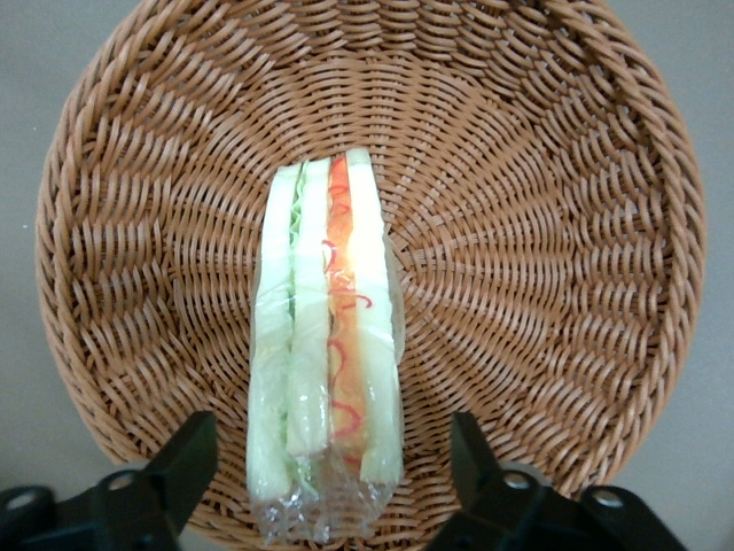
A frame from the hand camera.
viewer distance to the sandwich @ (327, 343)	14.5 cm
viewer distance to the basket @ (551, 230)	23.1 cm
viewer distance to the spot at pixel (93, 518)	9.6 cm
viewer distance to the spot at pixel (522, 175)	22.9 cm
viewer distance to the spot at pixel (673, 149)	18.5 cm
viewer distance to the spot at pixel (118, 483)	10.5 cm
